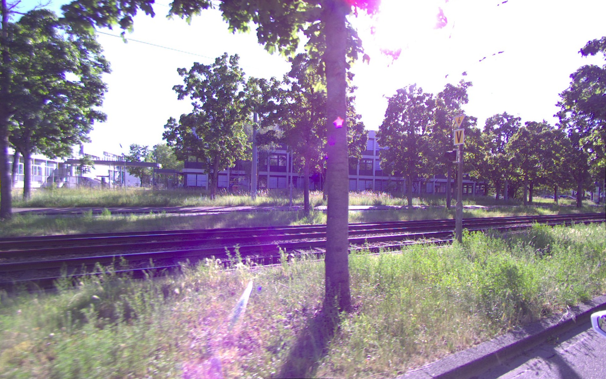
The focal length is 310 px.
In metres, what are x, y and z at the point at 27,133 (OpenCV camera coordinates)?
(-18.25, -3.70, 20.45)

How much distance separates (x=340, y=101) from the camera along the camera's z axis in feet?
11.6

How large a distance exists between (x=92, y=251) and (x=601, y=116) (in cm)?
1491

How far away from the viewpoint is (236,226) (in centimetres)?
1240

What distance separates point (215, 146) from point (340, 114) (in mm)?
21872

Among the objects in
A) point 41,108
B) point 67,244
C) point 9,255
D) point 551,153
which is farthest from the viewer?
point 551,153

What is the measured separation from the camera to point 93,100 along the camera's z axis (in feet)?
34.7

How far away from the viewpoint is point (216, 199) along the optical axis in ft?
87.8

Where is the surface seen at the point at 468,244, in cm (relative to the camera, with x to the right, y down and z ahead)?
(399, 125, 759)

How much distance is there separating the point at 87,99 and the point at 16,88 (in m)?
1.78

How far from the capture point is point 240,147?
25.9 m

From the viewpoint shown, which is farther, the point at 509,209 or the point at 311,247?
the point at 509,209

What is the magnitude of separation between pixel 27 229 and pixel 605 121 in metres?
18.2

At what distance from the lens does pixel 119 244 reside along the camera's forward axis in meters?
8.38

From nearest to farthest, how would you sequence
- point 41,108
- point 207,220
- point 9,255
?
point 9,255 → point 41,108 → point 207,220

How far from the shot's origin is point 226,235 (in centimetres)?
1120

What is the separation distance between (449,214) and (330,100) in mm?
18823

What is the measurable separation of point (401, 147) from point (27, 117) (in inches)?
1414

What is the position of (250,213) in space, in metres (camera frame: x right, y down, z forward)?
(-2.60, 1.02, 14.80)

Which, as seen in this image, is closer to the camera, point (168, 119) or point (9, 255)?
point (9, 255)

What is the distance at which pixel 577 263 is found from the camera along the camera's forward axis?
560 cm

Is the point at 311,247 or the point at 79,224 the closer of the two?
the point at 311,247

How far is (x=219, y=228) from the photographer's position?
1201cm
